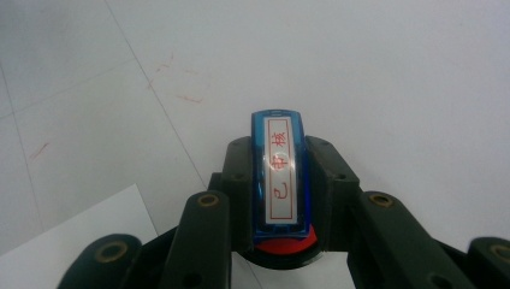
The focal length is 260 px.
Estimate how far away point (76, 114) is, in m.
0.179
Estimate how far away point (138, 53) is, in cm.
20.1
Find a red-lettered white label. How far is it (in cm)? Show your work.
Pixel: (278, 147)
Edges: (280, 117), (280, 223)
Size in pixels = 223 - 117 = 106 px
Real size ≈ 3.7 cm
Distance = focal length * real size / size in pixels = 260 * 3.7 / 106 = 9.1 cm
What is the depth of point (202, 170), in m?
0.160
